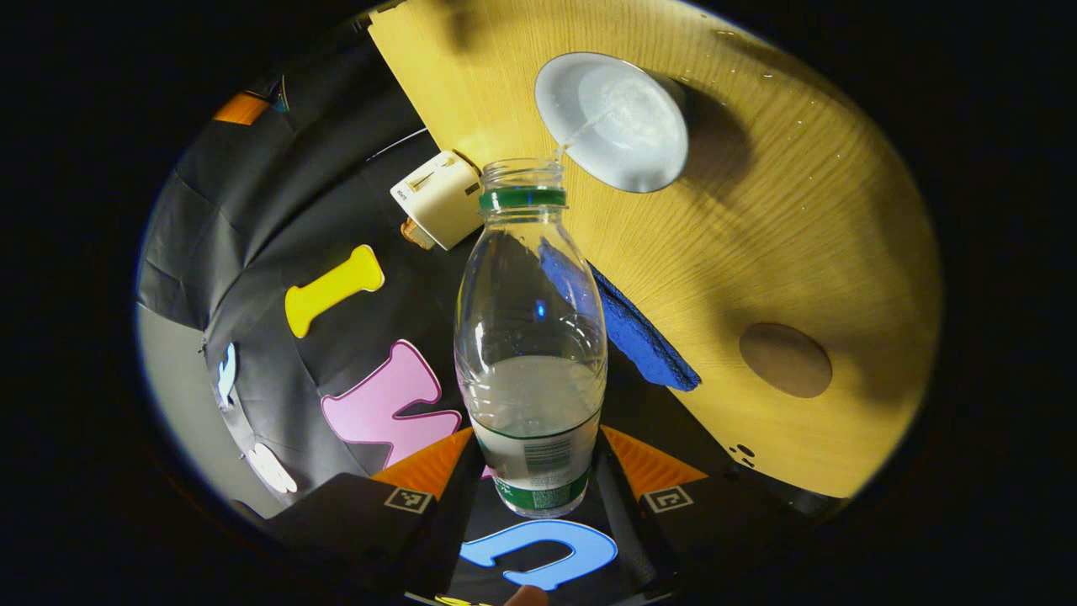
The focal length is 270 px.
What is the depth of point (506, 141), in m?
0.285
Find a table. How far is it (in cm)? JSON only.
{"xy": [757, 252], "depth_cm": 10.9}
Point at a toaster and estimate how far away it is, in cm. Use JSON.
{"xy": [438, 198], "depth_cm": 43.1}
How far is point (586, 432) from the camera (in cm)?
9.9
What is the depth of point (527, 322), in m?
0.086
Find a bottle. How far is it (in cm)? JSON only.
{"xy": [530, 353], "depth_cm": 8.6}
